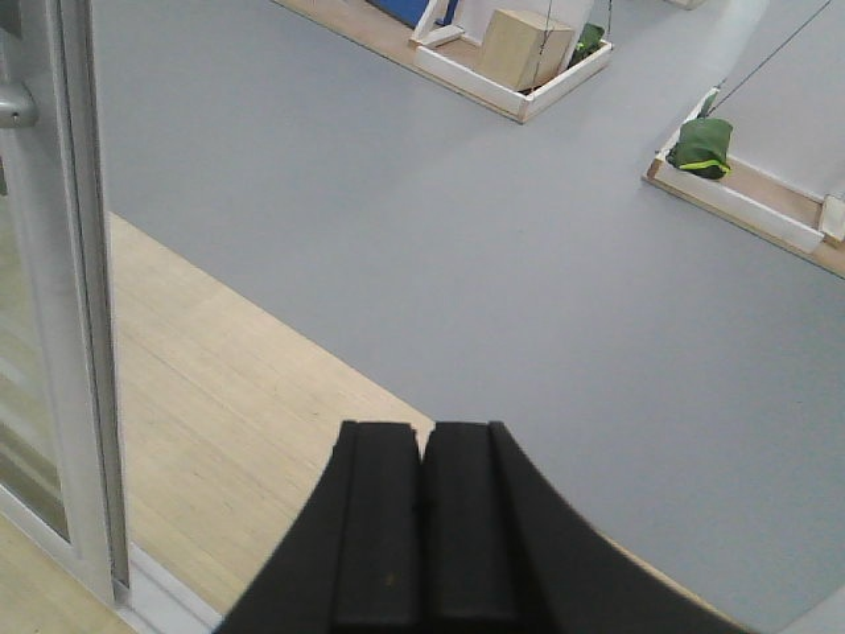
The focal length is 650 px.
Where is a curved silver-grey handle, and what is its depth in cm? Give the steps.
Position in the image: (19, 112)
Edge pixels: (19, 83), (19, 127)
Size in the image = 127 - 83 = 44 px
Actual size ≈ 3.0 cm
Depth = focal length * actual size / size in the image = 650 * 3.0 / 44 = 44.3 cm
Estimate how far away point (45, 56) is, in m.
0.42
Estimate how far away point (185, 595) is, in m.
0.98
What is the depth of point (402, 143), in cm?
226.2
